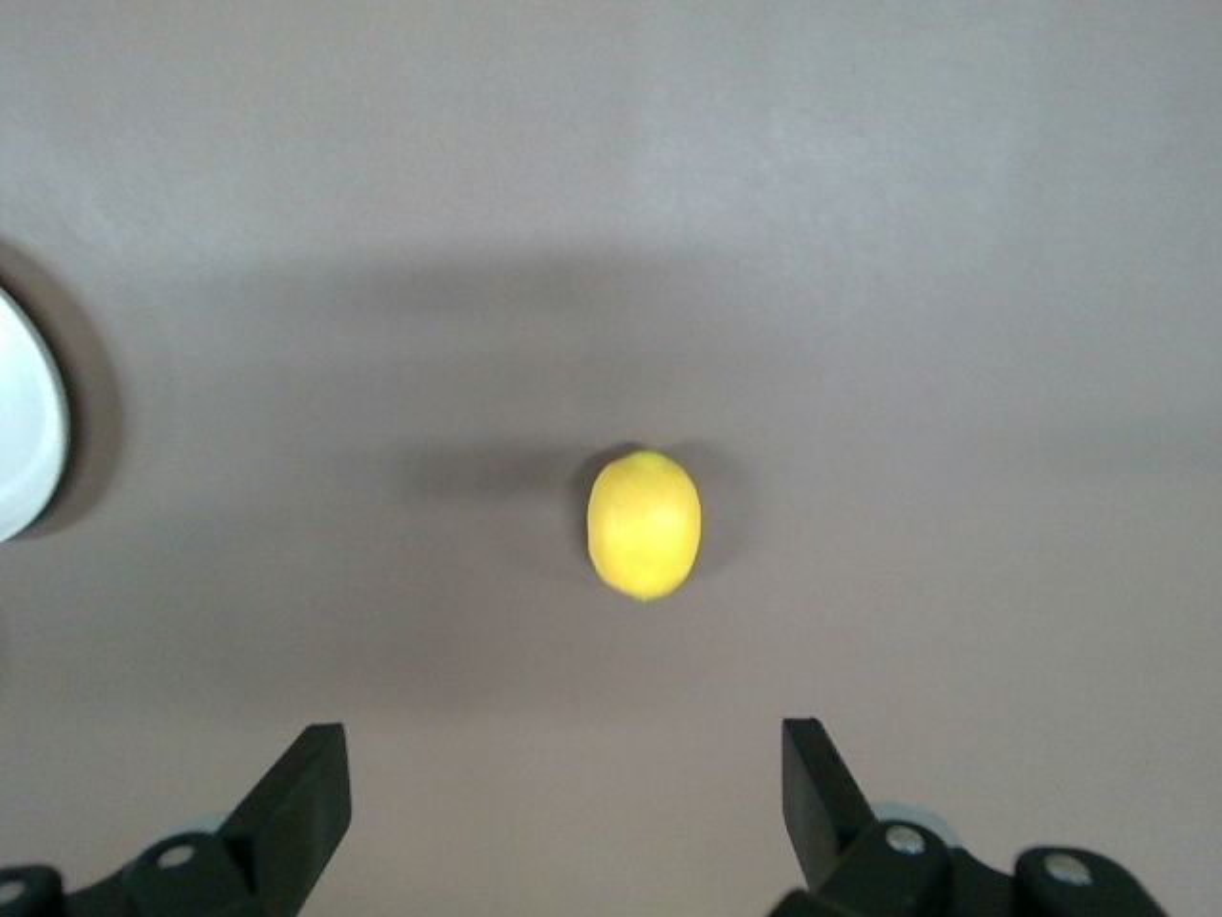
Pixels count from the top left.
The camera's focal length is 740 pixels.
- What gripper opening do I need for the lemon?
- My estimate is 59 mm.
